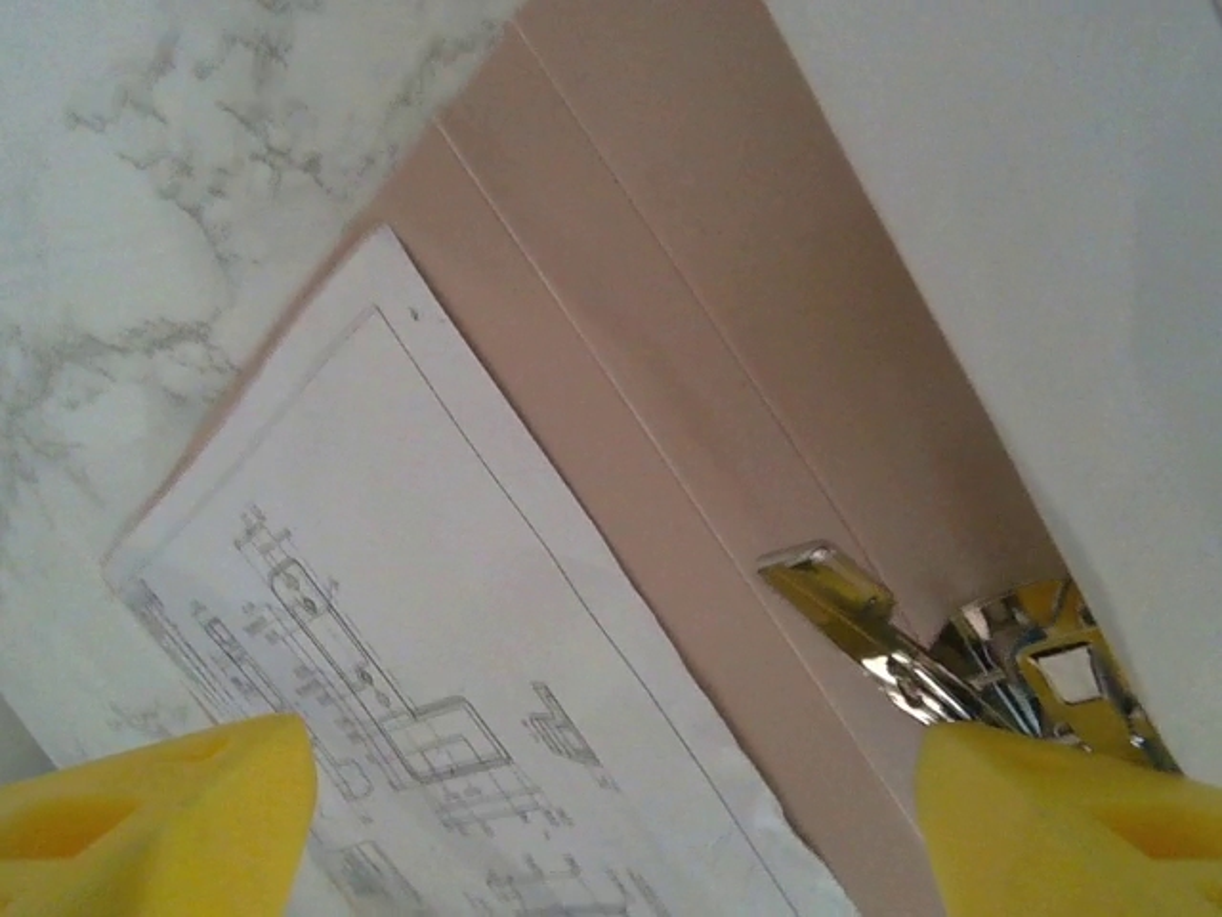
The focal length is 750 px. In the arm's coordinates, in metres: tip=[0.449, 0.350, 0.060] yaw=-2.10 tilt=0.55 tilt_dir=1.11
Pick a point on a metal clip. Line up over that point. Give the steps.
Metal clip: pixel (850, 602)
Going straight down, the gripper lands at: (745, 589)
Offset right in the picture ≈ 0.018 m
Offset up in the picture ≈ 0.007 m
Picture right, in the arm's axes = (cos(yaw), sin(yaw)) = (cos(-2.10), sin(-2.10)) = (-0.505, -0.863)
Picture up, in the arm's axes = (-sin(yaw), cos(yaw)) = (0.863, -0.505)
Move = offset right × picture right + offset up × picture up = 0.018 × (-0.505, -0.863) + 0.007 × (0.863, -0.505) = (-0.003, -0.019) m
New position = tip + move = (0.449, 0.350) + (-0.003, -0.019) = (0.446, 0.331) m
Length of the move = √((-0.003)² + (-0.019)²) = 0.019 m
Lined up to begin with (within 0.02 m)? 0.019 < 0.02, so yes
